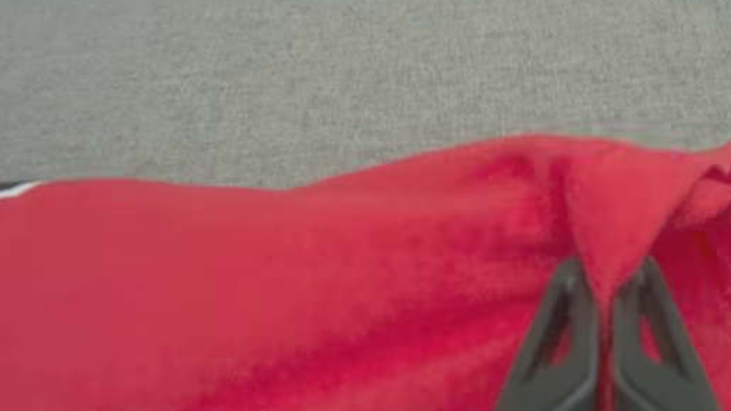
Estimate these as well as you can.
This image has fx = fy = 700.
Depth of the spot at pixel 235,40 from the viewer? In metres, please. 0.262
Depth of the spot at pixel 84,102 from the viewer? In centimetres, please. 25.2
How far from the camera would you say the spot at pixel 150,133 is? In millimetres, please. 234
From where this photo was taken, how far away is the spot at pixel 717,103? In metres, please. 0.194
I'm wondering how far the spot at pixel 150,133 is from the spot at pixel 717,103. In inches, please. 6.7
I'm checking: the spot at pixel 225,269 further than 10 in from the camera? No
